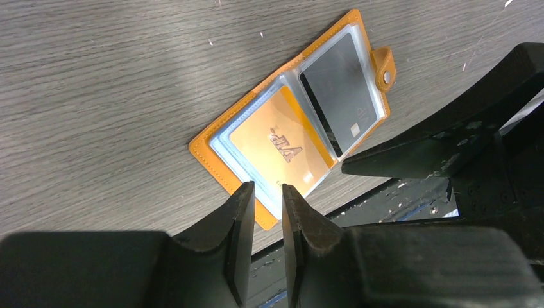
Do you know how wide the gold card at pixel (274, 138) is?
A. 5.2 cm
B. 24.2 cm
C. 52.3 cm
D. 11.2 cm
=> A. 5.2 cm
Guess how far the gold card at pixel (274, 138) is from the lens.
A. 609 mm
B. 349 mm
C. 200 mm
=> C. 200 mm
